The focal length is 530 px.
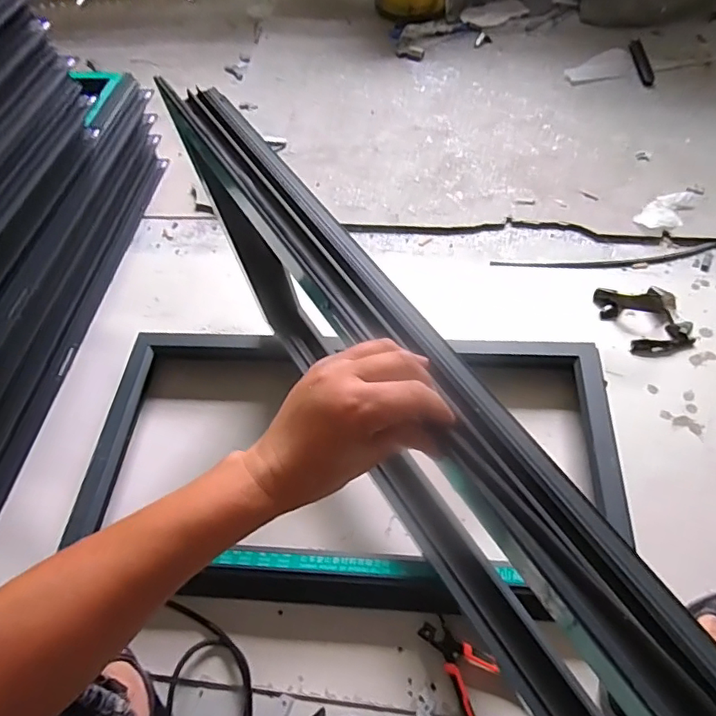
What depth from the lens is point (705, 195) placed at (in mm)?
1235

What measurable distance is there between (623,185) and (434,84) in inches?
25.49

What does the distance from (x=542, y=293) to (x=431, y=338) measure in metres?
0.789

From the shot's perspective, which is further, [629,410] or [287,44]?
[287,44]

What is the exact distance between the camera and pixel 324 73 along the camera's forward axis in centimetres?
166.7

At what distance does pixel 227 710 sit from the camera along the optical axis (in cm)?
74.3

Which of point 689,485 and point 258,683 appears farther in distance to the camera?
point 689,485

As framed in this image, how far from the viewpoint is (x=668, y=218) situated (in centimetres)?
119.7

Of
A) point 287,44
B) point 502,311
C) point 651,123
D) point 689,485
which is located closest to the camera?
point 689,485

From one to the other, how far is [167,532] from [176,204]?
3.947 ft

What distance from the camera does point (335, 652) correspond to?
76.9cm

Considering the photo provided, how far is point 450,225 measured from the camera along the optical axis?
123.6cm

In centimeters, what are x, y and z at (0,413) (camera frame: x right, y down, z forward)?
(-61.0, 9.5, 91.2)

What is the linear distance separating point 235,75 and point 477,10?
0.866m

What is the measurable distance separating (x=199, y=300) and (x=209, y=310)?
0.130 ft

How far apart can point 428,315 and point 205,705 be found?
0.793m

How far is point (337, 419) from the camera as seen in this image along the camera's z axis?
299 mm

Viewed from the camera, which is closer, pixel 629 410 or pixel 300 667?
pixel 300 667

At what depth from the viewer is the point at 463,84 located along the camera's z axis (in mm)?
1555

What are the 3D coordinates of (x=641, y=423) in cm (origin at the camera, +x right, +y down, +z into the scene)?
(50.8, 11.8, 93.0)

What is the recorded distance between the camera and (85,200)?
1072 millimetres

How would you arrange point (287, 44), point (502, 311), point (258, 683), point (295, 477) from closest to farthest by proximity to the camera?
point (295, 477)
point (258, 683)
point (502, 311)
point (287, 44)

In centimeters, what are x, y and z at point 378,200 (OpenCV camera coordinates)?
(5.0, -38.5, 129.2)
